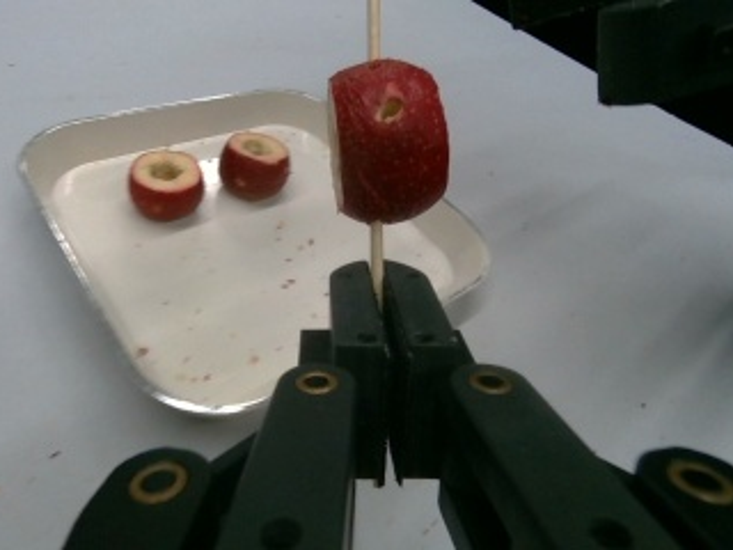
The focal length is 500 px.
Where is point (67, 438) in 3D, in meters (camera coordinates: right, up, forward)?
(-0.084, -0.046, 0.132)

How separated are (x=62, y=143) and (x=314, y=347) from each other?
17.2 cm

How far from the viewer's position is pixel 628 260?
269 mm

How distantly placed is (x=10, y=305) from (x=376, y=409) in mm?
142

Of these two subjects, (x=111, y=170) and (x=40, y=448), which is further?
(x=111, y=170)

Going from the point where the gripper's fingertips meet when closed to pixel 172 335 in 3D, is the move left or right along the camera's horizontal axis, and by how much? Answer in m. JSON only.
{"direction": "left", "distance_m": 0.064}

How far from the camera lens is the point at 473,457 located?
0.063m

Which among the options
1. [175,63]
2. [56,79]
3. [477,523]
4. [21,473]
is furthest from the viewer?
[175,63]

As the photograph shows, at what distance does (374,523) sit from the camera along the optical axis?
142 millimetres

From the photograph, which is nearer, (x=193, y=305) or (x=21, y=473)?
(x=21, y=473)

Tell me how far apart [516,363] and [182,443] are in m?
0.127

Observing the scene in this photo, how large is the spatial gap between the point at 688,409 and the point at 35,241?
10.23 inches

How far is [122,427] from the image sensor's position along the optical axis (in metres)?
0.139

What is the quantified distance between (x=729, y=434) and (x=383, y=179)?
0.196 meters

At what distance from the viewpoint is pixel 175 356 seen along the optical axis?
15.6 cm

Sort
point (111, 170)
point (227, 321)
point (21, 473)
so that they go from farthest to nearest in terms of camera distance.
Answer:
point (111, 170)
point (227, 321)
point (21, 473)

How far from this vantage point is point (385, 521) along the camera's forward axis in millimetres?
143

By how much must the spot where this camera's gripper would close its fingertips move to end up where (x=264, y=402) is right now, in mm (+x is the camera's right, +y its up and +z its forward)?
(-28, -28, 24)

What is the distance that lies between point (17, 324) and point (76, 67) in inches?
6.82

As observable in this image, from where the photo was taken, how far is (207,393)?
5.94 inches

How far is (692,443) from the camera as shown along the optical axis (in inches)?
7.68

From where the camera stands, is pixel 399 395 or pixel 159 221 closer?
pixel 399 395

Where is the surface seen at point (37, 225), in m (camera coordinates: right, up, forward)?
(-0.125, 0.019, 0.178)

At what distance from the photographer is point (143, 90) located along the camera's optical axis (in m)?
0.258

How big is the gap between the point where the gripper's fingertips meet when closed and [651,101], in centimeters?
8.8

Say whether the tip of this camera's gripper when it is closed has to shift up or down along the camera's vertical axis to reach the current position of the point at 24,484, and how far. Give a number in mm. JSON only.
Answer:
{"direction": "down", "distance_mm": 47}

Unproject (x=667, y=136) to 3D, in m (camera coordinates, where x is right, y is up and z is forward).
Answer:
(0.230, 0.107, 0.402)
